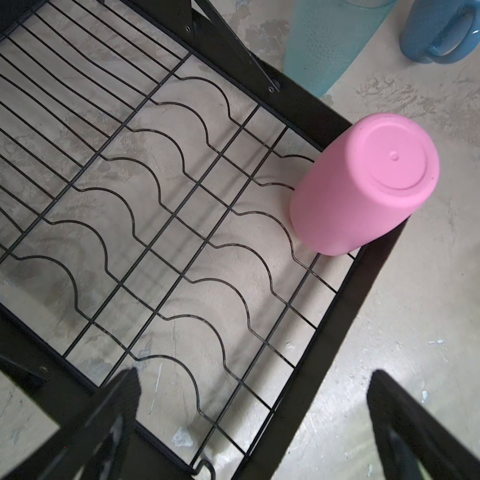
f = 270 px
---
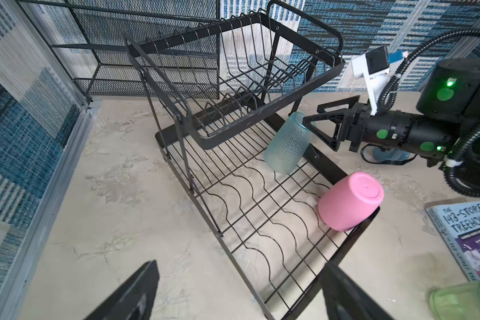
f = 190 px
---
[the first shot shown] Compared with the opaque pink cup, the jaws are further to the left in the image.
